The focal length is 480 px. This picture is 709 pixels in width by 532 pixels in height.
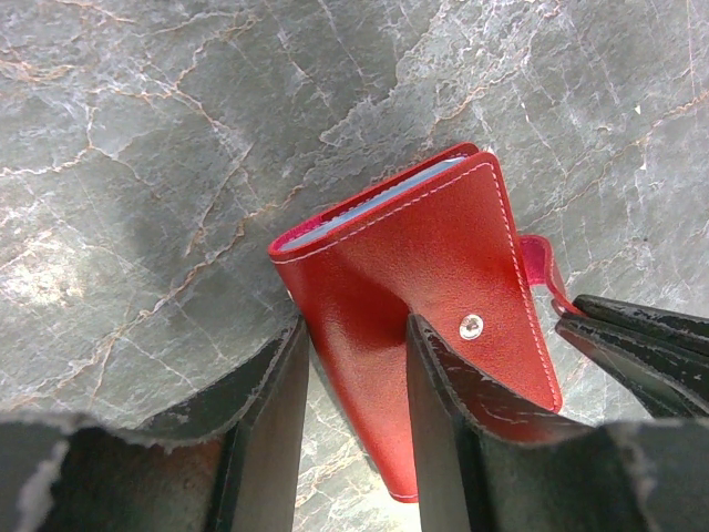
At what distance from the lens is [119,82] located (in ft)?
0.391

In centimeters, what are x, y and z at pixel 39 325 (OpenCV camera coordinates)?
(-8.2, 1.5, 12.5)

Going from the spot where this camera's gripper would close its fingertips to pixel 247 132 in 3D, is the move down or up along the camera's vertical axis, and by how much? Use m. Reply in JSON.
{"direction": "up", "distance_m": 0.056}

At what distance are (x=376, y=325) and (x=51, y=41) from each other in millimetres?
109

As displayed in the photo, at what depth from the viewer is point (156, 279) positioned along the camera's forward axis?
0.438 ft

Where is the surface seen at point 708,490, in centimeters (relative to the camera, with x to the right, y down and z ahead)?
(2.3, 1.4, 3.0)

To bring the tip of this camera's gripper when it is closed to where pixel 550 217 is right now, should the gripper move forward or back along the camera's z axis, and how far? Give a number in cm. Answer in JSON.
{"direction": "forward", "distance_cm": 3.3}

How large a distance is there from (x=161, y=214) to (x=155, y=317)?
0.029 m

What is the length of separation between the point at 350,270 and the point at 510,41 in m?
0.095

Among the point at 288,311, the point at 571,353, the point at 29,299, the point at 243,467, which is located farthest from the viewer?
the point at 571,353

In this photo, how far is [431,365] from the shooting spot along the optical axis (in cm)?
10.2

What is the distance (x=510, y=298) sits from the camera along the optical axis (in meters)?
0.158

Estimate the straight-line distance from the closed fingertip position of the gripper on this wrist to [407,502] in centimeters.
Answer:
7.3

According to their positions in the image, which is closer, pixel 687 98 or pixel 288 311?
pixel 288 311

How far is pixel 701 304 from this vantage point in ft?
0.765

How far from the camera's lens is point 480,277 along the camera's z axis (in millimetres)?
151

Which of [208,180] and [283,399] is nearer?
[283,399]

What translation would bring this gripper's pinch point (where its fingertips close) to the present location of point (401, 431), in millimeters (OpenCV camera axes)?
(15, 37, 11)

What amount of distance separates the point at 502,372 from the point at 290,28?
0.128 m

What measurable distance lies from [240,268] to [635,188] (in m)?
0.163

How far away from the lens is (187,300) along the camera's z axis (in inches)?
5.43

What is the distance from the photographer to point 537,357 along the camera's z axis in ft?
0.553

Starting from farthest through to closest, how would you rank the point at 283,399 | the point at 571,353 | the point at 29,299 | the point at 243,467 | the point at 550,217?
the point at 571,353 > the point at 550,217 > the point at 29,299 > the point at 283,399 > the point at 243,467

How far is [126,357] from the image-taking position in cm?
13.5

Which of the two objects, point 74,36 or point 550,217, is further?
point 550,217

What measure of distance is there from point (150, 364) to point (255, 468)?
0.266 ft

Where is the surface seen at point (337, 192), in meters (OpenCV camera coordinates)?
(-0.005, -0.023, 0.147)
